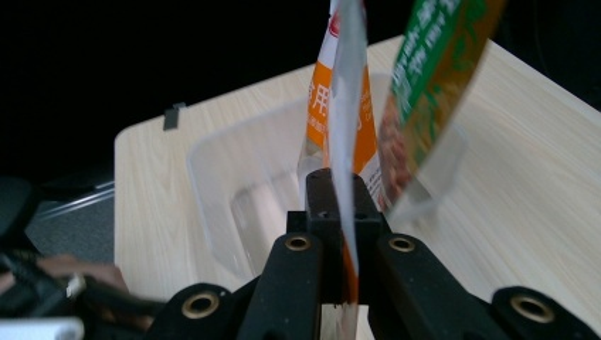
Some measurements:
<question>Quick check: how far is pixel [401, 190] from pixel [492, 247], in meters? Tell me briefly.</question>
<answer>Roughly 0.126 m.</answer>
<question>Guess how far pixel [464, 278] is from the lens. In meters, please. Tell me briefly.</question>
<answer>The camera is 0.284 m from pixel [464, 278].</answer>
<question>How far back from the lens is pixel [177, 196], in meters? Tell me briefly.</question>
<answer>I'd say 0.380 m.</answer>
